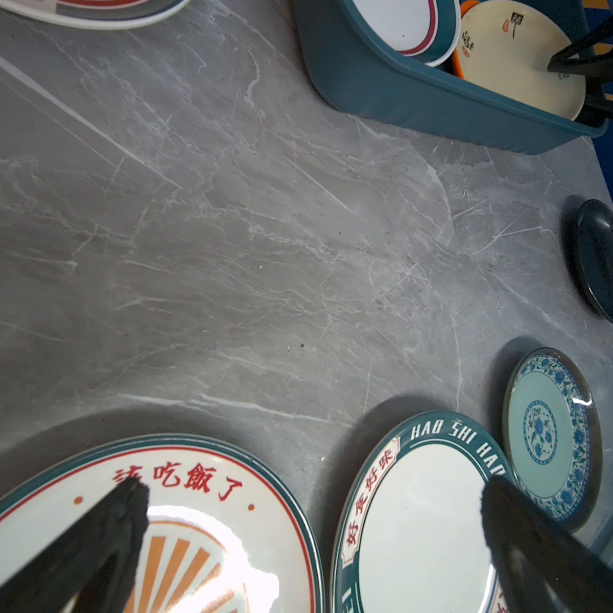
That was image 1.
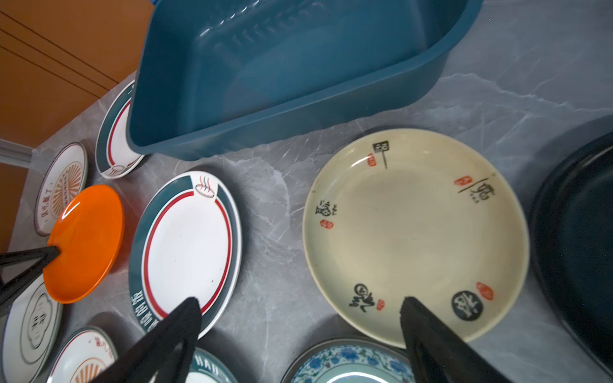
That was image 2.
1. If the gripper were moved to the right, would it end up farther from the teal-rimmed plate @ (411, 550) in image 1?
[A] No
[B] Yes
[A] No
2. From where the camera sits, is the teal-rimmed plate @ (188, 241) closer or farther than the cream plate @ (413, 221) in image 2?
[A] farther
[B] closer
[A] farther
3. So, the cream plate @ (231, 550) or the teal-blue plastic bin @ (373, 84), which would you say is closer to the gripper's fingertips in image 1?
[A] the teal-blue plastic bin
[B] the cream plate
[B] the cream plate
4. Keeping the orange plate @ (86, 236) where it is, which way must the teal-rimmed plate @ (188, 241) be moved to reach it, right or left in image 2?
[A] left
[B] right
[A] left
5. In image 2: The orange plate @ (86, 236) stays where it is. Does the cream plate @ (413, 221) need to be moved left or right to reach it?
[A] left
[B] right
[A] left
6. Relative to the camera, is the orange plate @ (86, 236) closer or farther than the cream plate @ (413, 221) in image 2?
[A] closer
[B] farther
[B] farther
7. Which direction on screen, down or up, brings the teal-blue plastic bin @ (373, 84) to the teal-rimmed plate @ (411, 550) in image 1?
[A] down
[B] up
[A] down
